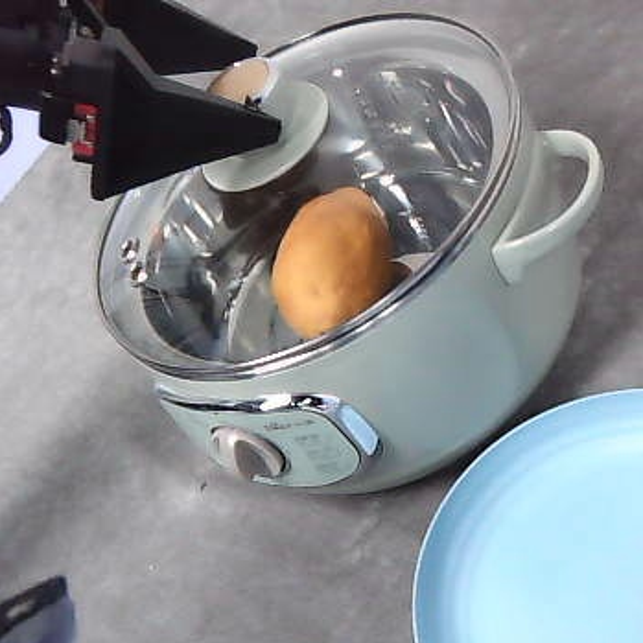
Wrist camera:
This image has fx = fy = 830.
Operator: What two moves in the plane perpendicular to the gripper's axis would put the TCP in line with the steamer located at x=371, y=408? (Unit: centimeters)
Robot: 0.3 centimeters right, 5.4 centimeters down
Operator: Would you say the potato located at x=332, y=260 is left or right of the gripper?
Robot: Left
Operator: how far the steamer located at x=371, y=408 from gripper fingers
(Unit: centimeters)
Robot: 25.7 centimeters
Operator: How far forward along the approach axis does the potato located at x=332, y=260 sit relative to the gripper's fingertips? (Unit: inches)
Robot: 12.8 inches
